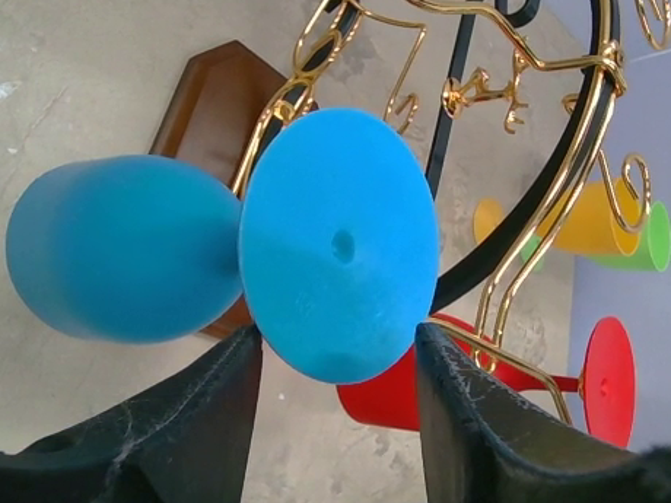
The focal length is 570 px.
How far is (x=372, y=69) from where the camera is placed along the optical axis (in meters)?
0.559

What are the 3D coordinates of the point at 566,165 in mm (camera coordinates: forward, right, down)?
(219, 92, -34)

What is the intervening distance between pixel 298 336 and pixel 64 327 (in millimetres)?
137

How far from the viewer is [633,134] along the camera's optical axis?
894 millimetres

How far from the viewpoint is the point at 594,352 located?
27.6 cm

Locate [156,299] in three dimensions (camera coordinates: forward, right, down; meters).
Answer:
(0.205, -0.063, 0.017)

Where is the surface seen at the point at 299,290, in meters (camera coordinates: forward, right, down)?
(0.141, -0.009, 0.010)

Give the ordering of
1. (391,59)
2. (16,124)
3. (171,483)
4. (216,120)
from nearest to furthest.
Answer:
1. (171,483)
2. (16,124)
3. (216,120)
4. (391,59)

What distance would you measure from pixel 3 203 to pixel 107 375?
0.402ft

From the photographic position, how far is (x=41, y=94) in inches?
13.87

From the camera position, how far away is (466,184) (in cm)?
66.2

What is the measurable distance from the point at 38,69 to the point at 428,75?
0.400 m

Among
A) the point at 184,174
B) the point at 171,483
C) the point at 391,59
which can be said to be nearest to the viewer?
the point at 171,483

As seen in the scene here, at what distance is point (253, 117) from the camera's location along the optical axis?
43.9cm

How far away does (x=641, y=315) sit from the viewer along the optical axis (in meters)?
0.811

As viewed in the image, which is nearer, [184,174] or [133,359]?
[184,174]

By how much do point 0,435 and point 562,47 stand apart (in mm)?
873

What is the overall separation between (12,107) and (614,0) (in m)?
0.331

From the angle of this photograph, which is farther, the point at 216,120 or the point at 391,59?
the point at 391,59

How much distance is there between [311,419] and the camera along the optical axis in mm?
490

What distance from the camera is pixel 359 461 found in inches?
20.77

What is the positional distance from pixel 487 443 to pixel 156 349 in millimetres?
356

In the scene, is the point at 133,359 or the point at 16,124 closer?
the point at 16,124
